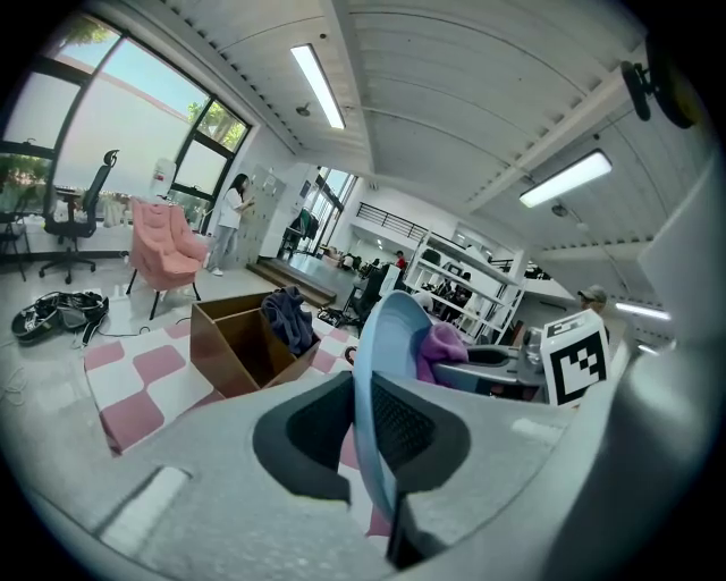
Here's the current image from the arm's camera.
Estimate, in the real 3D scene, the distance from the surface at (256, 300) to the surface at (362, 204). (Unit: m) Leave out the unit.
4.84
Compared with the surface at (221, 235), is the surface at (256, 300) closer to the camera?
Yes
what is distance of the surface at (453, 142) to the camera
(Unit: m) Leave out the unit.
1.58
What's the z-distance of the surface at (391, 390) from the camera in m? Leave out the unit.
0.08
What's the camera depth reading for the surface at (362, 204) in m? Leave out the unit.
4.53
Give me the depth of the surface at (361, 183). (Unit: m) Leave out the unit.
4.44
